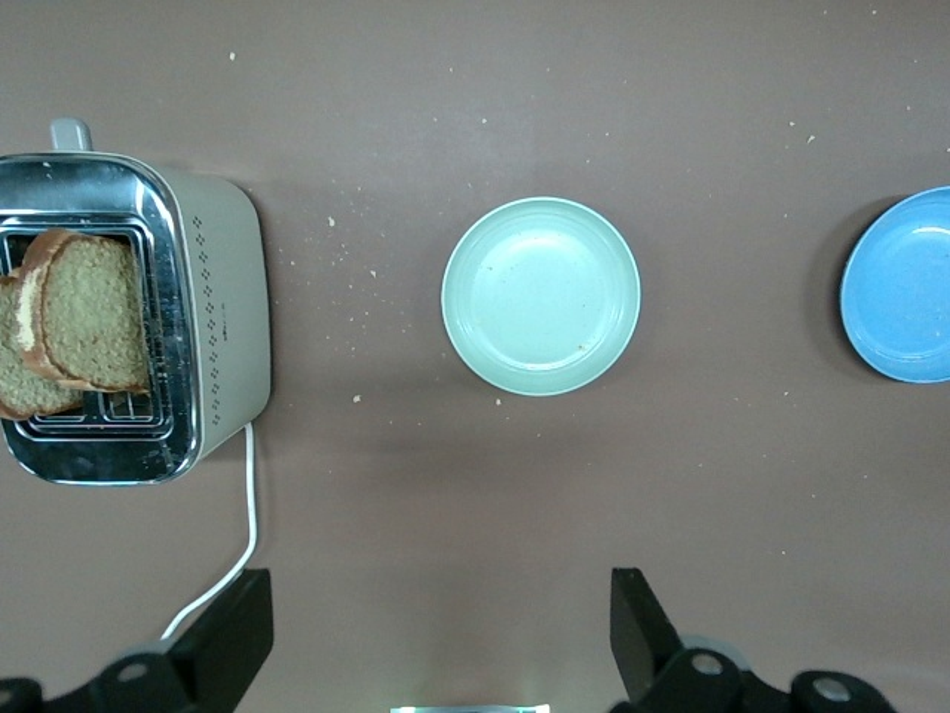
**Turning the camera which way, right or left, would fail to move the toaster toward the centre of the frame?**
right

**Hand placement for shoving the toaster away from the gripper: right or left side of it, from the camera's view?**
right

